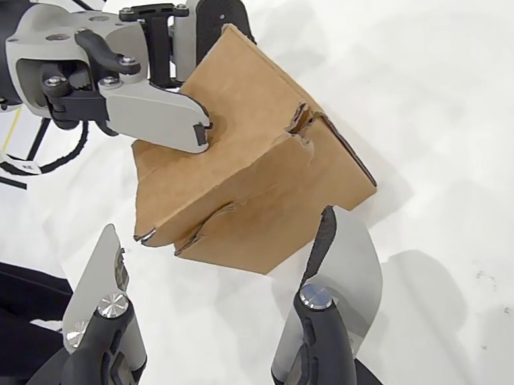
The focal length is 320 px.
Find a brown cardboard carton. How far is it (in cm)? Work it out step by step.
Position in the image: (252, 182)
Endpoints: (149, 247), (310, 96)
Span in pixels = √((310 - 149)² + (247 - 96)²) = 221 px
Actual span ≈ 8.9 cm
Distance = focal length × actual span / span in pixels = 320 × 8.9 / 221 = 12.9 cm
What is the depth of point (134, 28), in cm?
17.3
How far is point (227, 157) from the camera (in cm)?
12.3
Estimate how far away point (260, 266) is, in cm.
18.6
